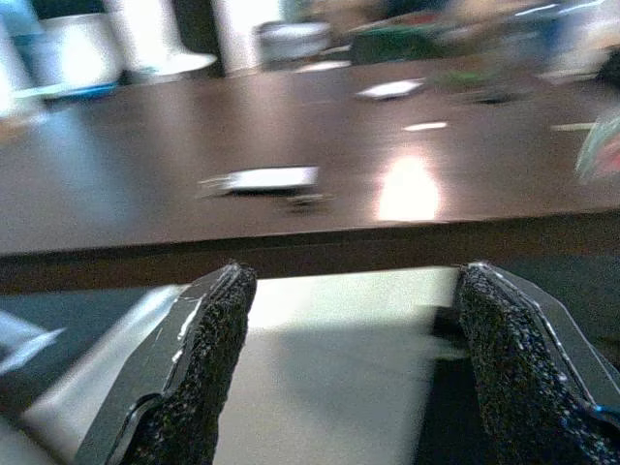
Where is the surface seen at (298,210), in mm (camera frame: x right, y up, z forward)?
(-14, 22, 401)

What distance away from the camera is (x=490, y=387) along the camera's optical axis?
8.7 centimetres

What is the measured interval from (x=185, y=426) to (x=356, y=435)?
2.900ft

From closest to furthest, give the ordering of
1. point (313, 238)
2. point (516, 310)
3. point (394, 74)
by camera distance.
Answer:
point (516, 310)
point (313, 238)
point (394, 74)

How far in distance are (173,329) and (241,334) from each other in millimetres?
26

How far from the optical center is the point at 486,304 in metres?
0.093

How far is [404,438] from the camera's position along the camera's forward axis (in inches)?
32.34

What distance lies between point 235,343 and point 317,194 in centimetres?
32.9

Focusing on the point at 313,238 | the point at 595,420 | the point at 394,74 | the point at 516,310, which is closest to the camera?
the point at 595,420

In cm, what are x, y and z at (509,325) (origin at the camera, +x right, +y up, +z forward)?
(4.1, -1.9, 8.1)

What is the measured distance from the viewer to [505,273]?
0.326ft

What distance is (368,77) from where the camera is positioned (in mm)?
795

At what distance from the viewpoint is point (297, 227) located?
37.9 cm

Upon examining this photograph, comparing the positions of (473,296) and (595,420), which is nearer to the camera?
(595,420)

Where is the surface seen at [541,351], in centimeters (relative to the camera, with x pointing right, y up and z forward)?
(4.3, -2.2, 7.3)

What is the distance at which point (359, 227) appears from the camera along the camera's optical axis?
0.360 m

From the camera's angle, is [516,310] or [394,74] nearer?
[516,310]

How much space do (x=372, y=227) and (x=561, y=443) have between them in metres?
0.294

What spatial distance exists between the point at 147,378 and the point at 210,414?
17 millimetres

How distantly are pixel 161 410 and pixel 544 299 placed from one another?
79 mm

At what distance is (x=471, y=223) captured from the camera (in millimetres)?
342

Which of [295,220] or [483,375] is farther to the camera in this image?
[295,220]

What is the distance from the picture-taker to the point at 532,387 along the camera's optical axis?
0.071 m
